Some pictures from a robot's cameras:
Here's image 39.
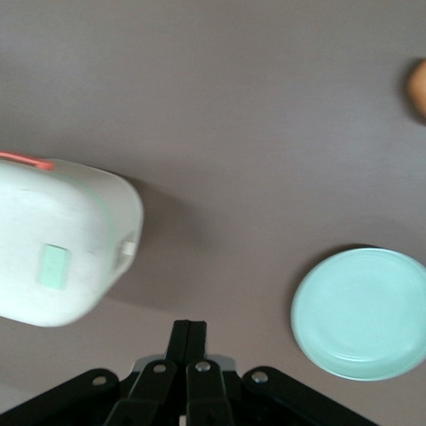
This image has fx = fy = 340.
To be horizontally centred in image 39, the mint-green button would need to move right.
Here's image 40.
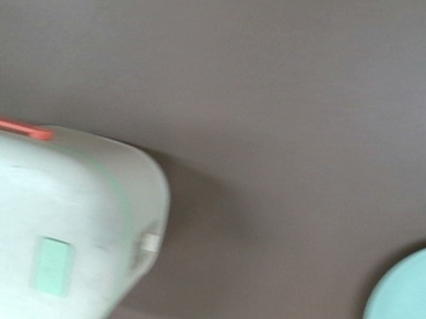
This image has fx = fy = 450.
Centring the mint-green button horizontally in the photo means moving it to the right.
